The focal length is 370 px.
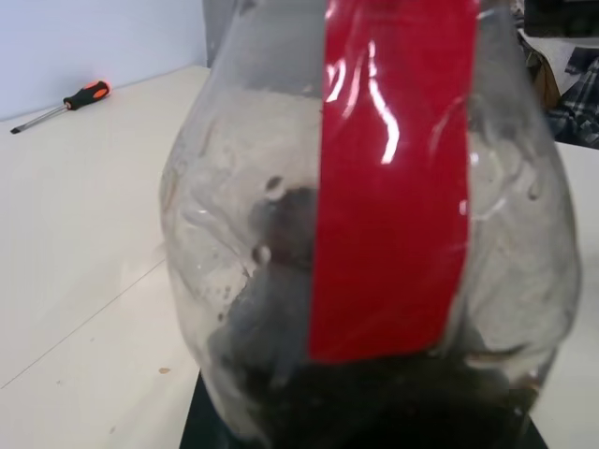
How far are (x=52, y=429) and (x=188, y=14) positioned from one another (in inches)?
34.58

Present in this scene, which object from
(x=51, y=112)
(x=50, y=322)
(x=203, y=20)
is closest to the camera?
(x=50, y=322)

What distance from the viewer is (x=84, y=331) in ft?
0.807

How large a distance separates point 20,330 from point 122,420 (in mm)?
104

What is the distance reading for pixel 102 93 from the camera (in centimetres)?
61.9

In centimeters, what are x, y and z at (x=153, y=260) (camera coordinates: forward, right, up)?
(30.4, -12.1, -2.7)

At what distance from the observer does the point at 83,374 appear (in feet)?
0.729

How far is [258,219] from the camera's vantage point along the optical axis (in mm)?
180

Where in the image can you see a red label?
[393,178]

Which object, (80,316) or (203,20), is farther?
(203,20)

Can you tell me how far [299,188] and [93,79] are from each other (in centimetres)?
67.6

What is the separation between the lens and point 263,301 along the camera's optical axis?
15.5 centimetres

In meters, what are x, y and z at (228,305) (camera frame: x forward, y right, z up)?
(0.176, -0.034, -0.037)

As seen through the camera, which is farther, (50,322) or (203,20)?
(203,20)

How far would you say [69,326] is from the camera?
9.77 inches

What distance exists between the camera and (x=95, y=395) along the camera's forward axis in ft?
0.698

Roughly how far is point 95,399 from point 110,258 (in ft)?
0.407

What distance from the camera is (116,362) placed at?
229 millimetres
